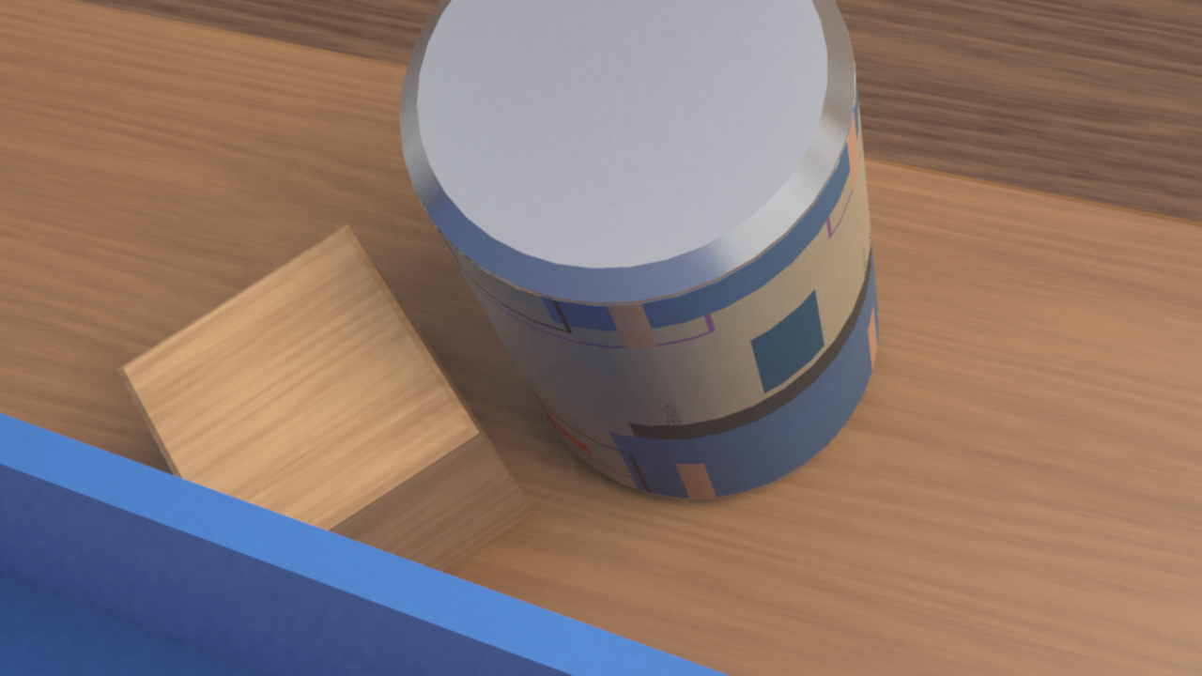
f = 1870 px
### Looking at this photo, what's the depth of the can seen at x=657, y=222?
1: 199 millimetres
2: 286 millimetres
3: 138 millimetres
2

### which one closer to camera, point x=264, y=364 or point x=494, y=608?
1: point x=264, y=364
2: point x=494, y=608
2

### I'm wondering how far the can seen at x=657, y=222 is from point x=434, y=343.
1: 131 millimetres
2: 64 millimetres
1

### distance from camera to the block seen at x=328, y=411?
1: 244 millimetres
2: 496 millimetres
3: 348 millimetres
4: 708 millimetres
3

